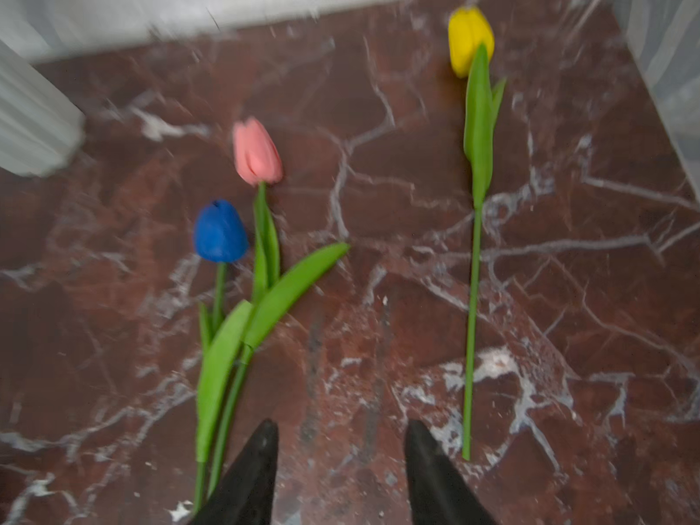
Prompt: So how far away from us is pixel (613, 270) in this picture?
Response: 226 millimetres

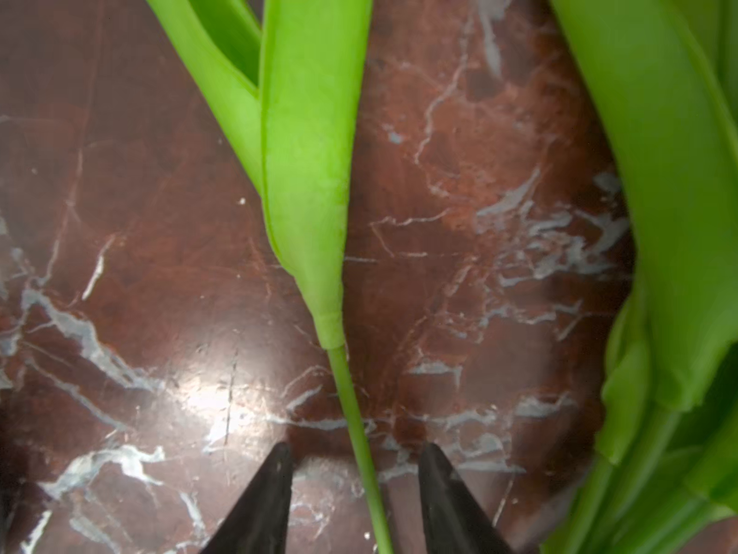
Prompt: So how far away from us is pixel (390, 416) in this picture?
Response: 98 millimetres

